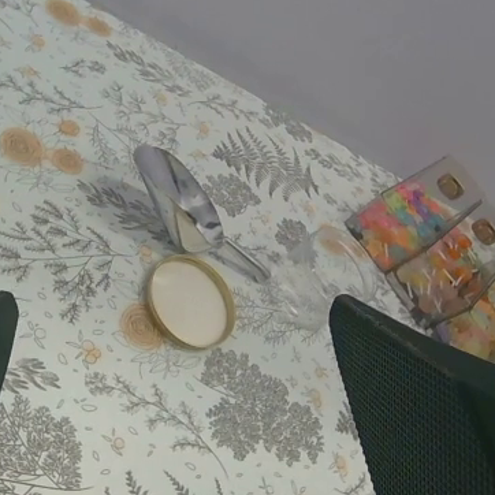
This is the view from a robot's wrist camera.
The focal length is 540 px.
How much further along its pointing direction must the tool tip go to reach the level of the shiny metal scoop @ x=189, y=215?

22.4 centimeters.

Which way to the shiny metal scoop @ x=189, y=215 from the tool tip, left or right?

Right.

